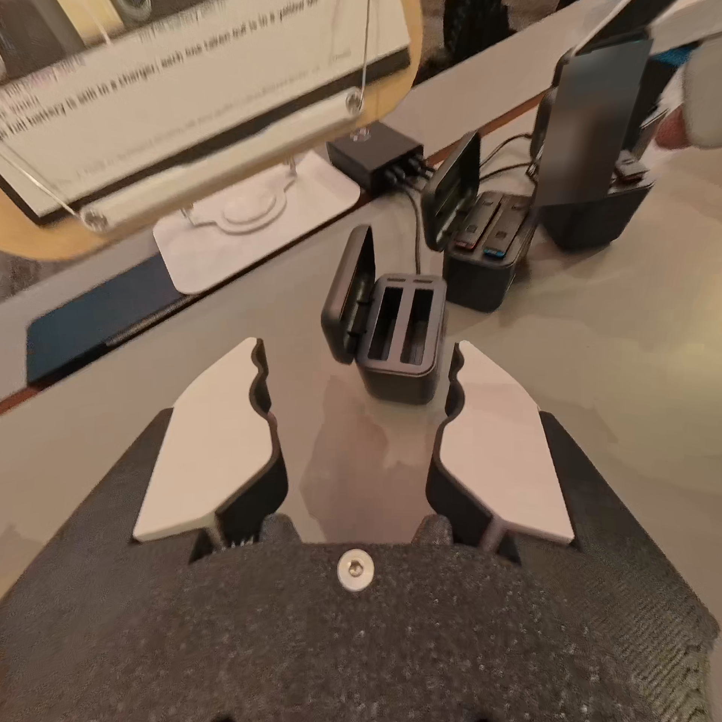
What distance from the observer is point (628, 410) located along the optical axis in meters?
0.184

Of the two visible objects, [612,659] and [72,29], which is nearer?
[612,659]

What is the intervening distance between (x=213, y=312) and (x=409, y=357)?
0.202 m

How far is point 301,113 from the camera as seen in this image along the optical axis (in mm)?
207

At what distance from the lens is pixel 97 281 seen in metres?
0.346

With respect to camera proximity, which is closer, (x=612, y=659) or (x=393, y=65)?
(x=612, y=659)

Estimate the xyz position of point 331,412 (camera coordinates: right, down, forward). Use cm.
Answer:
(-2.1, 3.7, 21.9)

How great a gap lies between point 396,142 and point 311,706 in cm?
40.9

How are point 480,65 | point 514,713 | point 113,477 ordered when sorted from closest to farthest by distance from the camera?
point 514,713
point 113,477
point 480,65

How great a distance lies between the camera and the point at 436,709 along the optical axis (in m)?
0.037

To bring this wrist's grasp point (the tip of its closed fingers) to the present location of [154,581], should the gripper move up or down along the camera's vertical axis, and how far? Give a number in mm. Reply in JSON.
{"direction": "down", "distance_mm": 46}

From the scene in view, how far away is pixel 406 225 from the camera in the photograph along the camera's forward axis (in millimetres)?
303

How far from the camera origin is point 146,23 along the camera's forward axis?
6.93 inches

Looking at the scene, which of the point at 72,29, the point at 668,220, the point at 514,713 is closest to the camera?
the point at 514,713

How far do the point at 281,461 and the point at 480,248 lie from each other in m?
0.192

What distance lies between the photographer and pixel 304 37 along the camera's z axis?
0.201 m

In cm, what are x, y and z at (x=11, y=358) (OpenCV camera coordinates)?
(-35.5, -0.2, 30.8)

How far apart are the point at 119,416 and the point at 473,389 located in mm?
282

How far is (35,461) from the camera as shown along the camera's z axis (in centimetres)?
24.1

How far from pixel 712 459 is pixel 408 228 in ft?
0.886

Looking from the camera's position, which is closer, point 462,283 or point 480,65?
point 462,283

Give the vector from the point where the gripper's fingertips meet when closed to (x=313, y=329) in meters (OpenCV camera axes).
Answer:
(-0.039, -0.018, 0.115)

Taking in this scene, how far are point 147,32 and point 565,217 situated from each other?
0.981 ft

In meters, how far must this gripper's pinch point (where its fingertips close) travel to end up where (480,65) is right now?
0.549

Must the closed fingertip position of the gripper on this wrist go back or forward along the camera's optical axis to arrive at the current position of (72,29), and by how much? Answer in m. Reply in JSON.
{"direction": "forward", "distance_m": 0.025}

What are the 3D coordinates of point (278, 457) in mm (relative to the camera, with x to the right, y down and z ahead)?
(-20, 23, 72)

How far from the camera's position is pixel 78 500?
0.218 m
